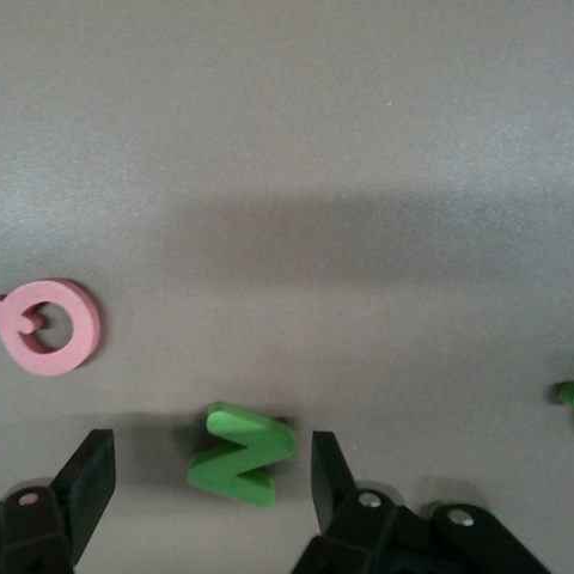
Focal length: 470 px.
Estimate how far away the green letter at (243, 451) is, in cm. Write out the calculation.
Actual size ≈ 3.2 cm
Edge pixels: (229, 498), (256, 411)
Size in pixels = sqrt((256 - 229)^2 + (498 - 411)^2) = 91 px
Distance = focal length * actual size / size in pixels = 470 * 3.2 / 91 = 16.5 cm
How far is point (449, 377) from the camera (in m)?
0.162
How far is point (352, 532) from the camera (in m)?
0.097
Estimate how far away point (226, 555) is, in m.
0.174
